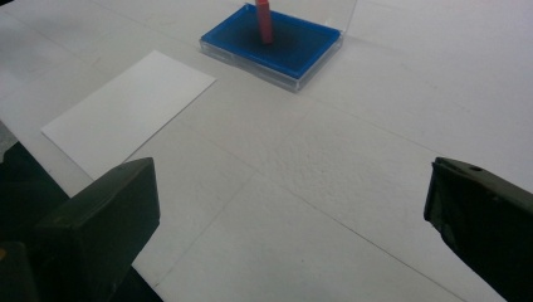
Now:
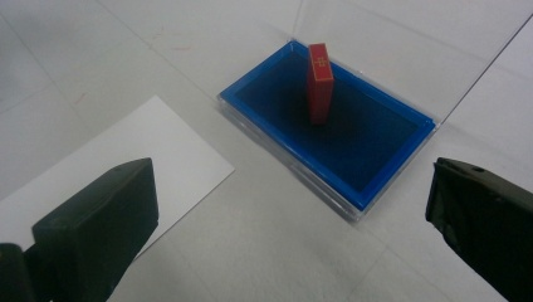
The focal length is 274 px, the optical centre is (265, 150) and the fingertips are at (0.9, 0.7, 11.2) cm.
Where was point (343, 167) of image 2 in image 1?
[286, 61]
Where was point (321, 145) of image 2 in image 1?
[270, 52]
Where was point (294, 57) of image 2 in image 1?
[249, 13]
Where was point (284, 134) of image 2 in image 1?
[246, 51]
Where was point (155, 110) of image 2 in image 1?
[155, 58]
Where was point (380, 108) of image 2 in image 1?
[306, 30]
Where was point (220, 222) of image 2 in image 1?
[210, 106]
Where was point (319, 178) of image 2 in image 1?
[271, 69]
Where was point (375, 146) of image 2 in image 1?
[304, 48]
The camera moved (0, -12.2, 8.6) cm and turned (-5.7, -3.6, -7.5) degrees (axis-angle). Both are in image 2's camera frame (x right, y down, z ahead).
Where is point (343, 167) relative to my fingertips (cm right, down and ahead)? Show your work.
Same point in image 1: (286, 61)
Lens distortion: small
With the camera's turn undone = (286, 61) rotated by (5.7, 3.6, 7.5) degrees = (318, 34)
Disparity in y = 34 − 167 = -133 px
Pixels from centre = 34 − 150 = -116 px
Depth = (focal length × move down − pixels from centre × move ahead) / disparity = (274 × (-12.2) − (-116) × 8.6) / (-133) = (-3342.8 − (-997.6)) / (-133) = -2345.2 / (-133) = 17.6 cm
Right of the camera = (x − centre x) × depth / focal length = (343 − 265) × 17.6 / 274 = 5.0 cm
Down from the camera = (y − centre y) × depth / focal length = (167 − 150) × 17.6 / 274 = 1.1 cm
Offset = (right, down, depth) − fingertips = (5.0, 1.1, 17.6) − (0.9, 0.7, 11.2) = (4.1, 0.4, 6.4) cm
Between the fingers? no
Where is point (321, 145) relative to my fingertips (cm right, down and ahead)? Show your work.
Same point in image 1: (270, 52)
Lens distortion: small
With the camera's turn undone = (270, 52) rotated by (5.7, 3.6, 7.5) degrees = (303, 22)
Disparity in y = 22 − 145 = -123 px
Pixels from centre = 22 − 150 = -128 px
Depth = (focal length × move down − pixels from centre × move ahead) / disparity = (274 × (-12.2) − (-128) × 8.6) / (-123) = (-3342.8 − (-1100.8)) / (-123) = -2242 / (-123) = 18.2 cm
Right of the camera = (x − centre x) × depth / focal length = (321 − 265) × 18.2 / 274 = 3.7 cm
Down from the camera = (y − centre y) × depth / focal length = (145 − 150) × 18.2 / 274 = -0.3 cm
Offset = (right, down, depth) − fingertips = (3.7, -0.3, 18.2) − (0.9, 0.7, 11.2) = (2.8, -1.0, 7.0) cm
Between the fingers? no
